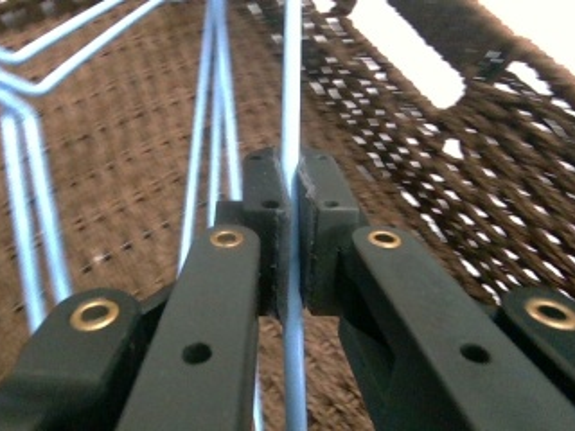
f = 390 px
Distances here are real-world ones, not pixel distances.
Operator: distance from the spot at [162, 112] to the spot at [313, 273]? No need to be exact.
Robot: Approximately 185 millimeters.
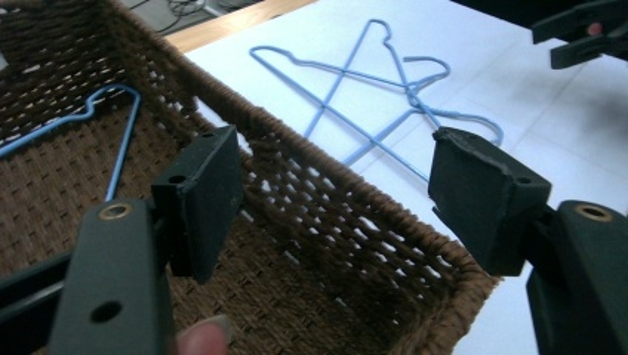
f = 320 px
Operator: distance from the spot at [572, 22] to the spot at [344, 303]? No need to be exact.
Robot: Approximately 397 millimeters.
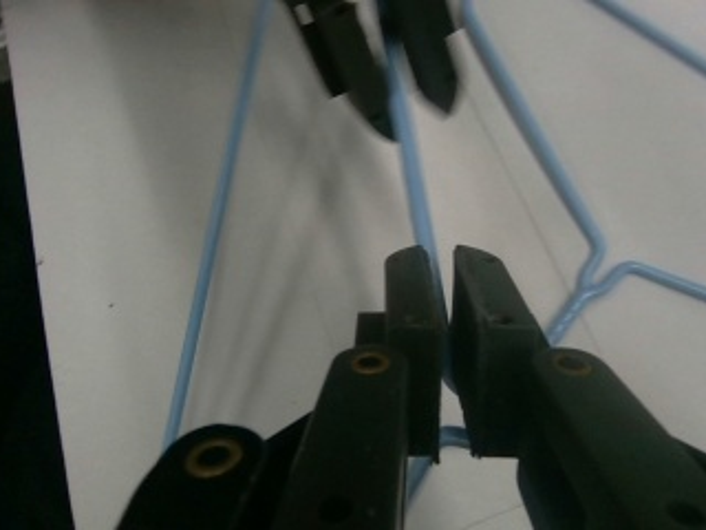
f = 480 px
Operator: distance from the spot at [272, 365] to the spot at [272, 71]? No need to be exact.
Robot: Approximately 134 millimeters.
